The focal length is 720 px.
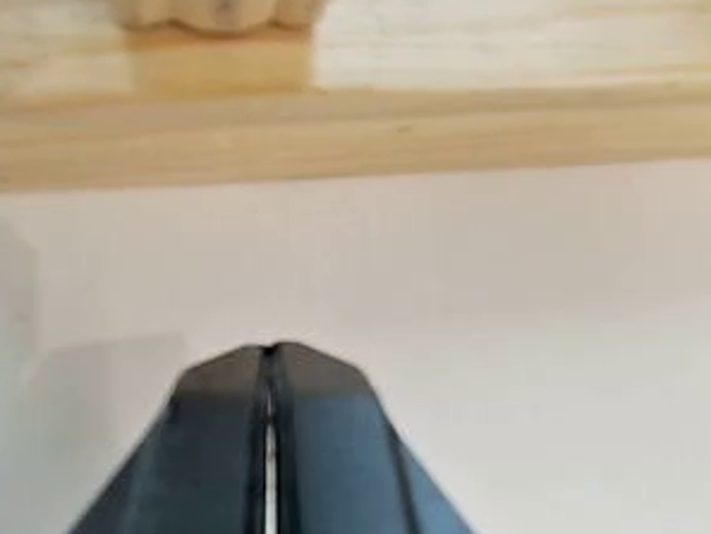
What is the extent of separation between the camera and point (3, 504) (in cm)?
10.7

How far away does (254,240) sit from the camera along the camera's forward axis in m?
0.140

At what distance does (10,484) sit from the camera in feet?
0.356

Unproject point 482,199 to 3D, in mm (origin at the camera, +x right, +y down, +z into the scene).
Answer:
(26, -14, 162)

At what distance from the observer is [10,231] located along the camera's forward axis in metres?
0.125

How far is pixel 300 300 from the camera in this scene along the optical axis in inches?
5.43

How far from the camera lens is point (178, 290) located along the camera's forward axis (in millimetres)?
130

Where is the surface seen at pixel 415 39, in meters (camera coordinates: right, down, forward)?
(0.010, -0.040, 0.136)

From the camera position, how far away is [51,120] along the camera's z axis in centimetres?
11.4

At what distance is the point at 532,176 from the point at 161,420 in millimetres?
117

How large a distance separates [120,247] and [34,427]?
0.119ft

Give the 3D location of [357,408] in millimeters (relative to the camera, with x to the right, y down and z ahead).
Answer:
(0, 15, 77)

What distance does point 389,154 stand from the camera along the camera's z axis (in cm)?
14.8

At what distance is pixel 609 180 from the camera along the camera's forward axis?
0.575 feet

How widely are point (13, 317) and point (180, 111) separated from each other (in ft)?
0.150
